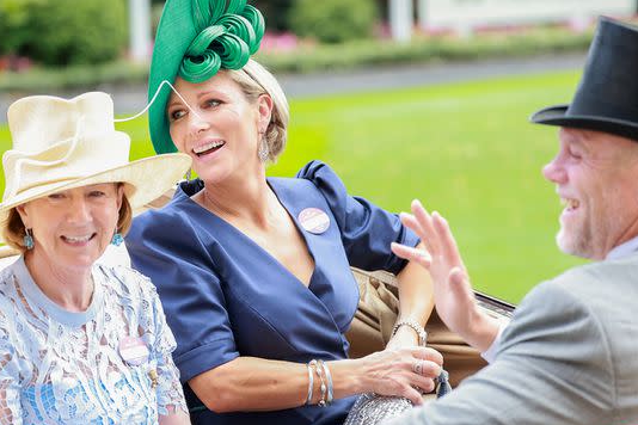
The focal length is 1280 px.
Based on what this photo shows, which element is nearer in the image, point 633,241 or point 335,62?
point 633,241

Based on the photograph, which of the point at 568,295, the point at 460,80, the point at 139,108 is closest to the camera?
the point at 568,295

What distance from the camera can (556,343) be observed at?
197cm

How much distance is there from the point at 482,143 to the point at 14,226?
11.6 metres

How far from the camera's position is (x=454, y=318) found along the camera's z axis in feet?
7.81

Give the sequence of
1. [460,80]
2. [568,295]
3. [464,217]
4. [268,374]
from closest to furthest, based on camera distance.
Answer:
[568,295] < [268,374] < [464,217] < [460,80]

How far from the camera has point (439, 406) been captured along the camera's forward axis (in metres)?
2.01

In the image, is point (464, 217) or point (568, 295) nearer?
point (568, 295)

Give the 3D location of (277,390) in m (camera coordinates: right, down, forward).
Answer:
(-0.09, 0.41, 2.93)

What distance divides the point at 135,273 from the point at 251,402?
39 cm

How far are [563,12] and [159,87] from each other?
22.9 metres

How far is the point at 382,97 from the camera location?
18.9 metres

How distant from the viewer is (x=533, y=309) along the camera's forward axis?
201 cm

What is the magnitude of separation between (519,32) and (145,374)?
22185 millimetres

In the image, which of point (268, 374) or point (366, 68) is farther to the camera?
point (366, 68)

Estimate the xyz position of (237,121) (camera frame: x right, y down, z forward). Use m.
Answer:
(-0.20, -0.22, 3.14)

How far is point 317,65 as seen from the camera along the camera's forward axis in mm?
21302

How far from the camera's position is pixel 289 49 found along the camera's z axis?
2262 cm

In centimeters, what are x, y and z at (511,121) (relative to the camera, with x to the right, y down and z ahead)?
(231, -109, 1534)

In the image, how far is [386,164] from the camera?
13.1 meters

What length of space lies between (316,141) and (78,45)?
27.9 ft

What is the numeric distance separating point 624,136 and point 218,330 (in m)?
1.15

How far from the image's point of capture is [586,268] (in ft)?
6.92
